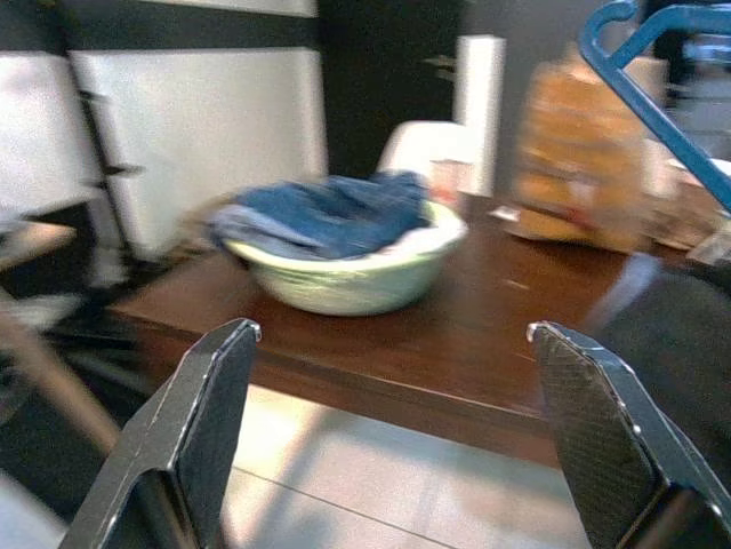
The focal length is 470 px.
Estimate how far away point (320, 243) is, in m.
0.56
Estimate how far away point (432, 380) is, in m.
0.47
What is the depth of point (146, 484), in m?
0.07
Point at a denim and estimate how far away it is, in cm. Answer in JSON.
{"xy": [340, 217], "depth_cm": 68.7}
